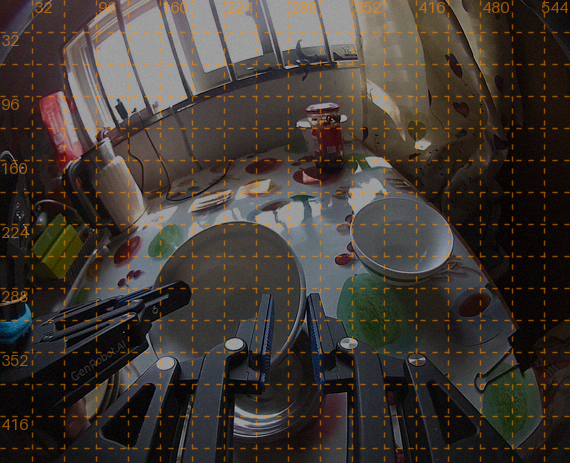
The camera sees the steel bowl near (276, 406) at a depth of 157 mm.
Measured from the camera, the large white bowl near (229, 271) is 162 mm away.
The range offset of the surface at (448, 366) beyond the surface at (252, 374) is 78 mm.
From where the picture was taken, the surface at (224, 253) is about 162 mm away.
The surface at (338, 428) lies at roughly 132 mm from the camera.
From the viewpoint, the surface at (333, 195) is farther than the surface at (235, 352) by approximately 309 mm.
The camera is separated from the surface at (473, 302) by 175 mm.
